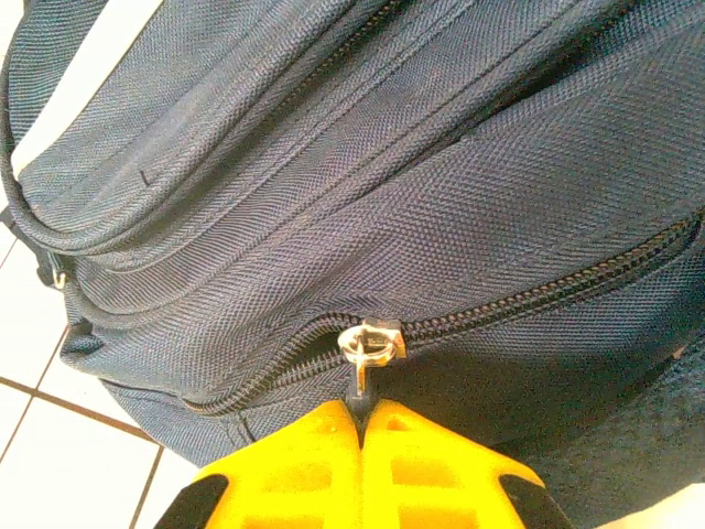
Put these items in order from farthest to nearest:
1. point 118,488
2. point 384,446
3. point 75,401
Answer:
point 75,401 → point 118,488 → point 384,446

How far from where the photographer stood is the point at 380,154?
0.087 m

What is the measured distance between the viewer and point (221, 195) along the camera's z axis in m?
0.101

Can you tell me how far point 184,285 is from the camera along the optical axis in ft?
0.352

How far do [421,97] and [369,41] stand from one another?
0.018 metres

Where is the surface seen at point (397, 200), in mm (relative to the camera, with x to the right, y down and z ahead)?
(9, -14, 86)

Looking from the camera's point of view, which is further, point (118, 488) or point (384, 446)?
point (118, 488)

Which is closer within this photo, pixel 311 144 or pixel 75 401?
pixel 311 144

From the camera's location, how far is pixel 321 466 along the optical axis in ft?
0.228

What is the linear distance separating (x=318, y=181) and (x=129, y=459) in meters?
0.165

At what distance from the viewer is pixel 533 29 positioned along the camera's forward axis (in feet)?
0.271

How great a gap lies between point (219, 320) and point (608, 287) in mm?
88

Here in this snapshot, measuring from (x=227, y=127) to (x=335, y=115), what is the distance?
0.024 metres

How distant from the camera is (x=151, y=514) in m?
0.171

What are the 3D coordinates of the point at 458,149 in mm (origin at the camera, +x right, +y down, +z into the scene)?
(21, -24, 85)

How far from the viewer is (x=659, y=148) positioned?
82 millimetres

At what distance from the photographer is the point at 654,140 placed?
0.267 ft

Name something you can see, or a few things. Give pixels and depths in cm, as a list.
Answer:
- partly open zipper (529, 295): 9.4 cm
